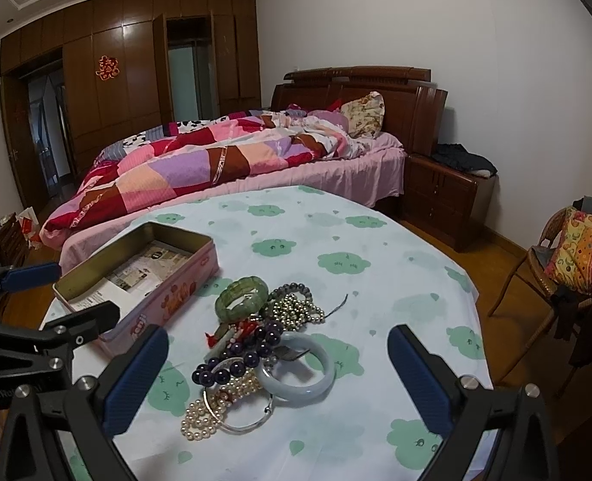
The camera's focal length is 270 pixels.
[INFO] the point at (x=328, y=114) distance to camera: 167 centimetres
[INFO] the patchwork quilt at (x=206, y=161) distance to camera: 103 centimetres
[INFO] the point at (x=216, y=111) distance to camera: 306 centimetres
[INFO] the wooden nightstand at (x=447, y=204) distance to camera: 138 centimetres
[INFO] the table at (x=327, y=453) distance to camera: 14 centimetres
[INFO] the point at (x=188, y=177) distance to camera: 97 centimetres
